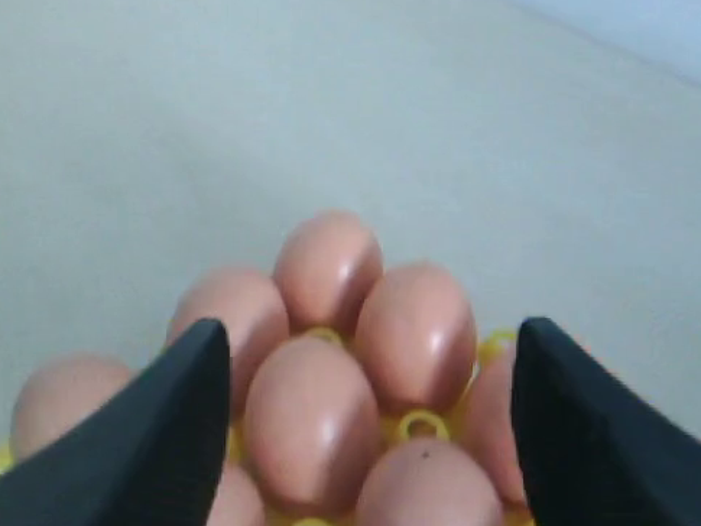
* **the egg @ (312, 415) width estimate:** 4.0 cm.
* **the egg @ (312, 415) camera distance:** 20.5 cm.
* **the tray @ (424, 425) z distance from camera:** 22.6 cm.
